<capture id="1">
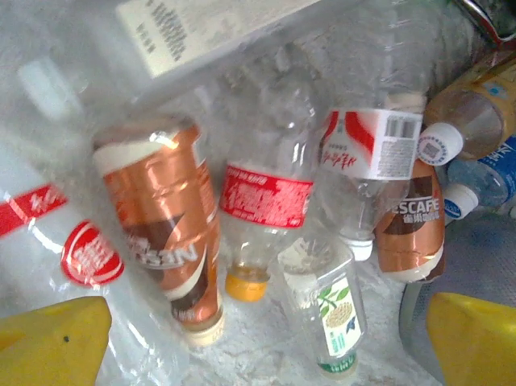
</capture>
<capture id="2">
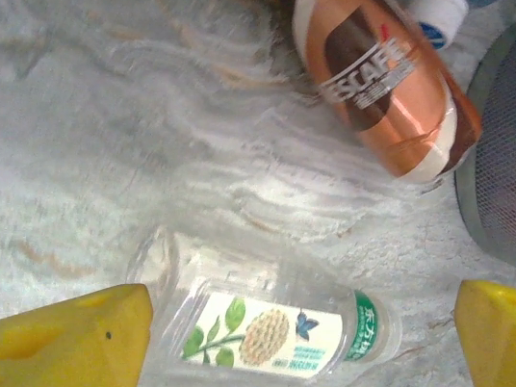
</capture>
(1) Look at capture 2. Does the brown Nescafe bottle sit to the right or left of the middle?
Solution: Right
